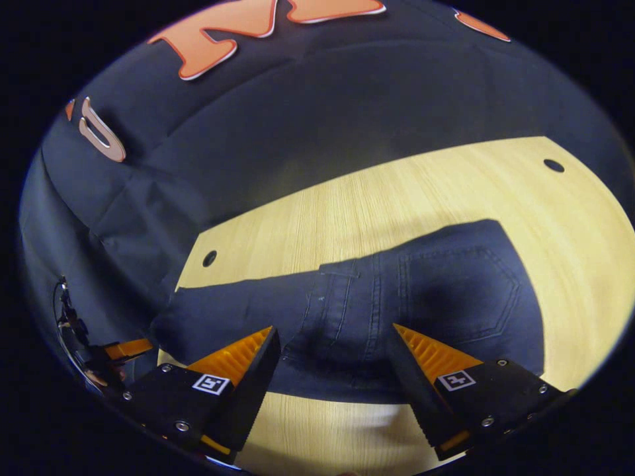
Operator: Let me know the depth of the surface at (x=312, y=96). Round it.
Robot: 11 in
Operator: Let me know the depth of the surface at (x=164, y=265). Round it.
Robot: 23 in
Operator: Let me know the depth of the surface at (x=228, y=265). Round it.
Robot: 18 in
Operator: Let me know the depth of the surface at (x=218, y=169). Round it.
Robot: 16 in
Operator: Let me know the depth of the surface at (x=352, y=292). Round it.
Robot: 10 in
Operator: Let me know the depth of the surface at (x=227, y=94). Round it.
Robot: 10 in
